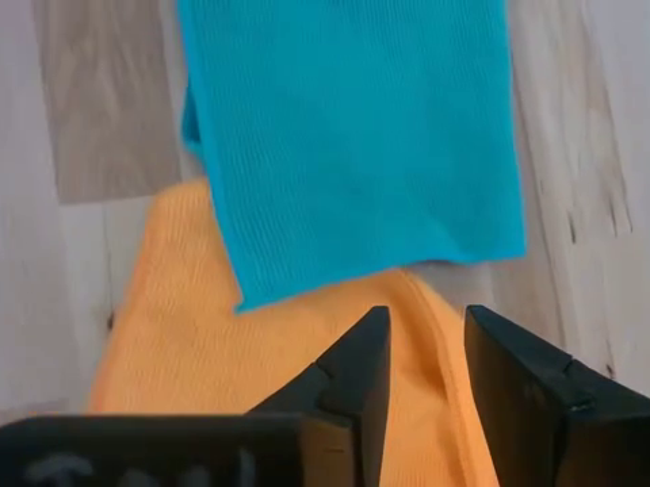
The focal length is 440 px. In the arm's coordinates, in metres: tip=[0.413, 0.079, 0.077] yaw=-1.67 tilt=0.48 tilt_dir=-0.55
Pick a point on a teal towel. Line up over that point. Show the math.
Teal towel: at (348, 121)
Where the gripper would land: (369, 301)
Error right in the picture: about -0.010 m
Error up in the picture: about 0.078 m
Picture right, in the arm's axes = (cos(yaw), sin(yaw)) = (cos(-1.67), sin(-1.67)) = (-0.099, -0.995)
Picture up, in the arm's axes = (-sin(yaw), cos(yaw)) = (0.995, -0.099)
Move = error right * picture right + error up * picture up = -0.010 * (-0.099, -0.995) + 0.078 * (0.995, -0.099) = (0.079, 0.002) m
Target = tip + move = (0.413, 0.079) + (0.079, 0.002) = (0.492, 0.081) m
Distance to move = sqrt(0.079^2 + 0.002^2) = 0.079 m
Already lined up (within 0.02 m)? 0.079 >= 0.02, so no
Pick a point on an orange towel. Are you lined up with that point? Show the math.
Orange towel: at (198, 359)
Where the gripper would land: (369, 301)
Error right in the picture: about -0.068 m
Error up in the picture: about -0.022 m
Picture right, in the arm's axes = (cos(yaw), sin(yaw)) = (cos(-1.67), sin(-1.67)) = (-0.099, -0.995)
Picture up, in the arm's axes = (-sin(yaw), cos(yaw)) = (0.995, -0.099)
Move = error right * picture right + error up * picture up = -0.068 * (-0.099, -0.995) + (-0.022) * (0.995, -0.099) = (-0.015, 0.070) m
Target = tip + move = (0.413, 0.079) + (-0.015, 0.070) = (0.398, 0.149) m
Distance to move = sqrt((-0.015)^2 + 0.070^2) = 0.072 m
Lined up (within 0.02 m)? 0.072 >= 0.02, so no
